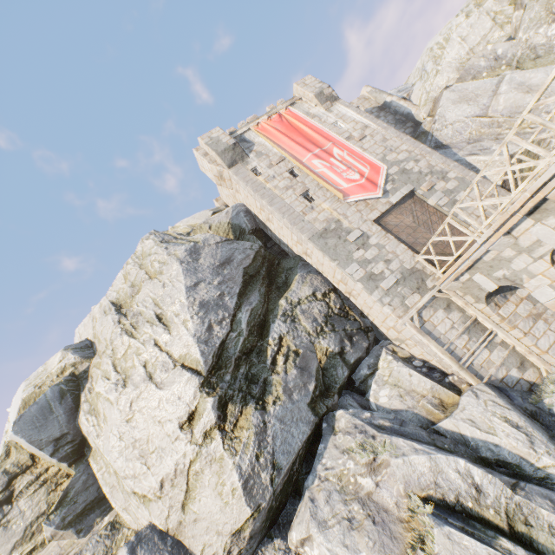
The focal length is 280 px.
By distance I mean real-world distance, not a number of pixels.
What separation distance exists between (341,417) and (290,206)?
9640mm

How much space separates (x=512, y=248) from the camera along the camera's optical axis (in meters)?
8.26

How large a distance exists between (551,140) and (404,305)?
11.8m

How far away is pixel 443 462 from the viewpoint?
7.32 metres

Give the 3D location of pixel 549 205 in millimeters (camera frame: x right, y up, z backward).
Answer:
(6743, 1774, -6883)

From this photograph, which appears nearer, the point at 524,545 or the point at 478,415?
the point at 524,545

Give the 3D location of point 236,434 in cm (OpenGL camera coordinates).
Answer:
(-133, -510, -898)

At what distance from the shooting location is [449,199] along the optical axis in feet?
44.6

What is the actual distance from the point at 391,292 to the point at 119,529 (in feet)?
45.9

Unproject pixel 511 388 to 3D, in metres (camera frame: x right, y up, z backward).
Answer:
(8.11, -3.87, -9.63)

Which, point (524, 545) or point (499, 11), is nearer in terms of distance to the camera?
point (524, 545)

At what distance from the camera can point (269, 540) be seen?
8.46 meters

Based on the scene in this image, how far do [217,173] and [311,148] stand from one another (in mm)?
5607

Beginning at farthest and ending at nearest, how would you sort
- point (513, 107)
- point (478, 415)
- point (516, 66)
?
point (516, 66)
point (513, 107)
point (478, 415)

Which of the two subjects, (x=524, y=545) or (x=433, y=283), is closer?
(x=524, y=545)

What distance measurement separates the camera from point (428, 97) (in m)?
20.2

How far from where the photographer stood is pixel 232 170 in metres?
15.5

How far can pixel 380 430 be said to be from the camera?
8922 millimetres

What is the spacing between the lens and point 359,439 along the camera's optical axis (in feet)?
28.8

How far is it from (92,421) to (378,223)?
15.7 meters

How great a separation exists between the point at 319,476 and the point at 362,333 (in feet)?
19.3

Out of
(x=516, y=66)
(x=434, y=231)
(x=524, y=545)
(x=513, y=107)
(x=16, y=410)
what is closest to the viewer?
(x=524, y=545)

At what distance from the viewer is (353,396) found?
11.3 metres
